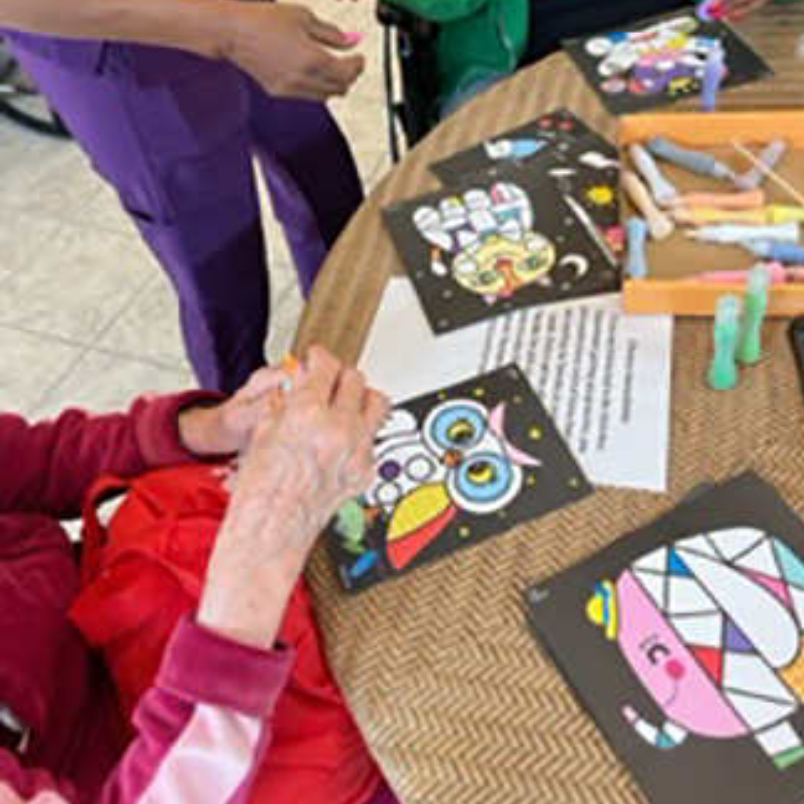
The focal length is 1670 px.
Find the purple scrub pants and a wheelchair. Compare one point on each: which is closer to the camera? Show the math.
Purple scrub pants: pixel (209, 184), depth ≈ 195.8 cm
Wheelchair: pixel (423, 35), depth ≈ 222.1 cm
Depths: 195.8 < 222.1
Answer: purple scrub pants
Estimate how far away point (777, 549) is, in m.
1.448
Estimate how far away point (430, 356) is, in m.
1.626
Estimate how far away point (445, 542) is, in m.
1.486
